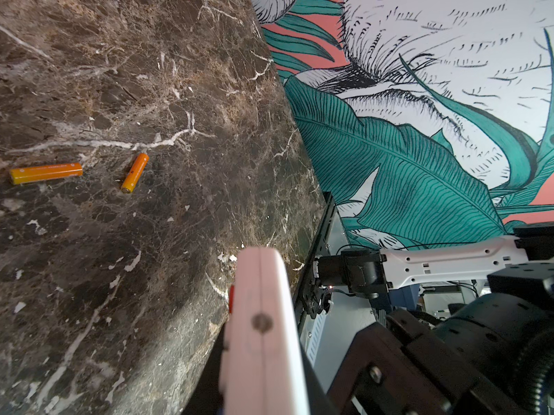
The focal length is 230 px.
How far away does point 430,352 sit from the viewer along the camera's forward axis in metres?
0.135

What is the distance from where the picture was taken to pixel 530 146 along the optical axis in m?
0.580

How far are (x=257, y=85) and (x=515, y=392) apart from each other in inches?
20.49

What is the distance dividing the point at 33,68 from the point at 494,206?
36.02 inches

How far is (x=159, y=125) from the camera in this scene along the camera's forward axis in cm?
26.5

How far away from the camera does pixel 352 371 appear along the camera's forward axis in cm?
13.7

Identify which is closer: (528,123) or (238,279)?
(238,279)

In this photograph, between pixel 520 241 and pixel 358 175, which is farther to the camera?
pixel 358 175

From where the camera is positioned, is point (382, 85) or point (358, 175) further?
point (358, 175)

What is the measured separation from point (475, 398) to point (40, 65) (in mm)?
349

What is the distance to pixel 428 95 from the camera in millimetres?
593

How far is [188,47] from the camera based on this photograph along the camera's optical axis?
331mm

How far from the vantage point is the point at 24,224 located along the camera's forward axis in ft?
0.496

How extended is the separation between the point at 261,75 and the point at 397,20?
0.331 m

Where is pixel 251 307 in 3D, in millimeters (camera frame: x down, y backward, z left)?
(24, -61, 7)

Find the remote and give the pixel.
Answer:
(261, 323)

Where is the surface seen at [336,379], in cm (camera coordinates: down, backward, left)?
(9.1, -13.8, -3.2)

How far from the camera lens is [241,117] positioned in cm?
42.0
